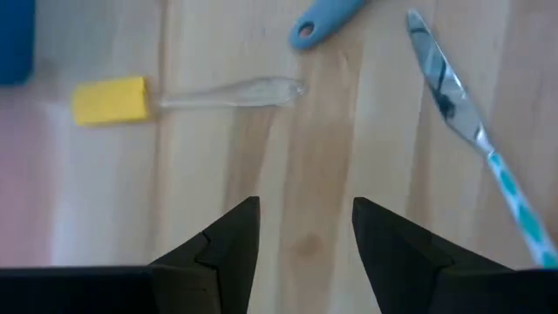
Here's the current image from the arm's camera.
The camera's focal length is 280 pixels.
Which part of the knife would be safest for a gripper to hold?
It should hold the knife by its handle and keep clear of the blade.
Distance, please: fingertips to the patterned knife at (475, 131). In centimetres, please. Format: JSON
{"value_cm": 15.2}
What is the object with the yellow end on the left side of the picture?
It looks like a small spatula or brush with a yellow head and a pale, clear handle.
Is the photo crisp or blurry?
The photo is rather soft and blurry, with little fine detail.
